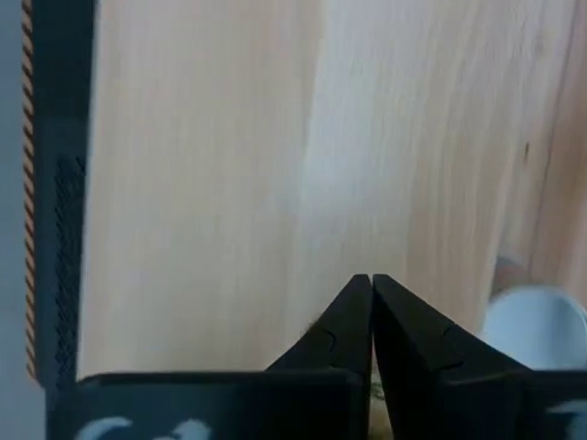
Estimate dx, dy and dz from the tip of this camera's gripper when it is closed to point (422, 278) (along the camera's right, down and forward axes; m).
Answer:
(0.036, 0.005, 0.061)

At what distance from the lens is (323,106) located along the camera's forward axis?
0.566 feet

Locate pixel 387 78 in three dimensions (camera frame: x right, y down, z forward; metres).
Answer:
(0.040, -0.060, 0.165)

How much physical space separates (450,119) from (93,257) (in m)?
0.180

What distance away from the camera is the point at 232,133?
0.183 m

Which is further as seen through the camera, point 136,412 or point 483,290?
point 483,290

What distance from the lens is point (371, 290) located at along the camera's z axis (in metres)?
0.092

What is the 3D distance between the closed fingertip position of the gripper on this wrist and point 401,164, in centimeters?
7.8

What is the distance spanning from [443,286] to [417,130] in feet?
0.225

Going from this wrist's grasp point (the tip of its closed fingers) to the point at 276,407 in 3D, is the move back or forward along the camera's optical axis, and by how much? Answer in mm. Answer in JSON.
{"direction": "back", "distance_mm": 72}

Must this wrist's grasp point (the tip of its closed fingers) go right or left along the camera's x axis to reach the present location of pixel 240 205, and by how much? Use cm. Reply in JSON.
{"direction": "left", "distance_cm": 4.5}

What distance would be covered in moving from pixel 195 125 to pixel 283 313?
0.096 m

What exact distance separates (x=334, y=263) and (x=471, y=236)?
0.061 metres

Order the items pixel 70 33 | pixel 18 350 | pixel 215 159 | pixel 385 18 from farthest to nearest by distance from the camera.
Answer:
pixel 18 350 → pixel 70 33 → pixel 215 159 → pixel 385 18

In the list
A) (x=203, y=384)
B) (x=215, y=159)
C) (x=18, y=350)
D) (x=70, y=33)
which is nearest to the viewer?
(x=203, y=384)

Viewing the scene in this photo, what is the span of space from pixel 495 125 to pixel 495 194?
29 millimetres

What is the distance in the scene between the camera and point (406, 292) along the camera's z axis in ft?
0.293

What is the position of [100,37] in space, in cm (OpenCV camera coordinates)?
(-8.8, -8.4, 19.2)

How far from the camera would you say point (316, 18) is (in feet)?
0.557

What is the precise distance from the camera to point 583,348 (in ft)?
0.658

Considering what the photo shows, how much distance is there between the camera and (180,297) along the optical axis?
19.7cm

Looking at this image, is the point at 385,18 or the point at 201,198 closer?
the point at 385,18

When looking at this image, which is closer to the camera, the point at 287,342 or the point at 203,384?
the point at 203,384

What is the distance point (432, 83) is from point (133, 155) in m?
0.140

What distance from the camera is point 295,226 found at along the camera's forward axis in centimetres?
18.1

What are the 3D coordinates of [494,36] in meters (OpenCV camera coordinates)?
(0.082, -0.075, 0.153)

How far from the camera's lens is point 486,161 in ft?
0.519
